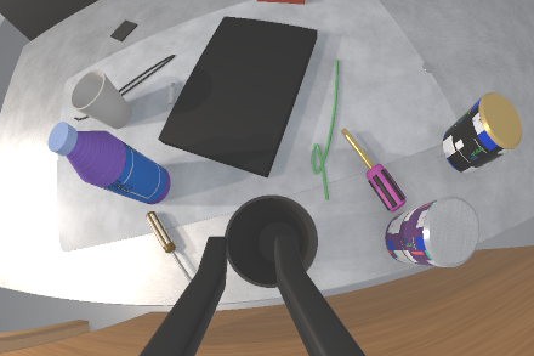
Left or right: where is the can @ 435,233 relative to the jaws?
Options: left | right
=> right
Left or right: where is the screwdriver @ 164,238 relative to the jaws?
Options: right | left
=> left
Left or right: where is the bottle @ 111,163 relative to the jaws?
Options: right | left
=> left
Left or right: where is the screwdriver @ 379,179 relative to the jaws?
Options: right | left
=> right
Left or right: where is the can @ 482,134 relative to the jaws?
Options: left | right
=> right
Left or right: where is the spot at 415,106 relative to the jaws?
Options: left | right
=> right
